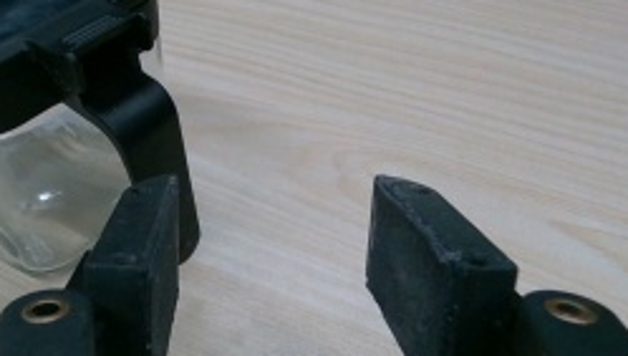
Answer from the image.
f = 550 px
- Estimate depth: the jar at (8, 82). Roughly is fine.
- Around 12 cm
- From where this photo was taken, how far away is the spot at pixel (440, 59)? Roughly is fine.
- Around 28 cm
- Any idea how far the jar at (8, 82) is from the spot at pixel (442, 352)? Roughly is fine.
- Around 11 cm
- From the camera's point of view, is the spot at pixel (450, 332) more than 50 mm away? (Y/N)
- Y
